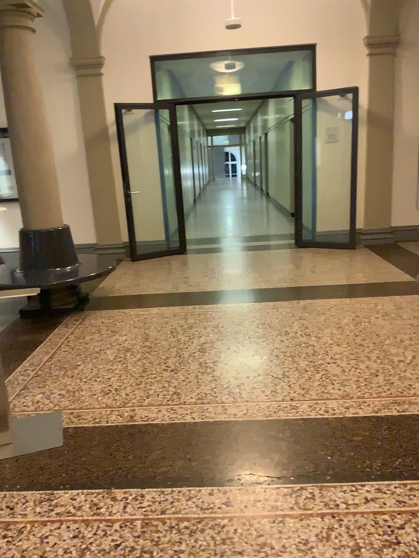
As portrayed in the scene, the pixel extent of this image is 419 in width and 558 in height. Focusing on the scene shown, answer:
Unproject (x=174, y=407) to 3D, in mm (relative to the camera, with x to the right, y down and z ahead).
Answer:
(-207, 822, 2820)

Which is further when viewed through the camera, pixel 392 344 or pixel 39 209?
pixel 39 209

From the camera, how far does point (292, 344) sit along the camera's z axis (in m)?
3.64

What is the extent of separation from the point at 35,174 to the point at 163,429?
316 centimetres

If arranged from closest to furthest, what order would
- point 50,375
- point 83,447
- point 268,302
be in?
point 83,447, point 50,375, point 268,302

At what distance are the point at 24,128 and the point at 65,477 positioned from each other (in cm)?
350

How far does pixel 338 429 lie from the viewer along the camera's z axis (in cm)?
249

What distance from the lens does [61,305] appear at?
4.80 meters

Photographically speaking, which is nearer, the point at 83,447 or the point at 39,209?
the point at 83,447

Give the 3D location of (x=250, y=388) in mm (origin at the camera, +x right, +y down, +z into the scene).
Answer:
(275, 748, 3004)

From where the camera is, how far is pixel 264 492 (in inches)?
81.0

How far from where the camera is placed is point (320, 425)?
100 inches

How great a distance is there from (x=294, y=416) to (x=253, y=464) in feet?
1.64

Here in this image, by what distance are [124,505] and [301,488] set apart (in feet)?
2.57

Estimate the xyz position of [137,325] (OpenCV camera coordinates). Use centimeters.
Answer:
(-66, 48, 427)

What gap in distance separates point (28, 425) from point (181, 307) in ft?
7.21

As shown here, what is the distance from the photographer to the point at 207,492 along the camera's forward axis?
2.08m

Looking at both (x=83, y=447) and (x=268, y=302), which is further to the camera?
(x=268, y=302)

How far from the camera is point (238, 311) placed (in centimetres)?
446

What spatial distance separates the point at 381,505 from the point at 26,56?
4660 millimetres

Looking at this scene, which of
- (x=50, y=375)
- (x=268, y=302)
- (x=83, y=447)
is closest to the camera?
(x=83, y=447)

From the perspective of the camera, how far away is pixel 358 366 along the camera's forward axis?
319 cm

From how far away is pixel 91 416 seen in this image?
2775 millimetres
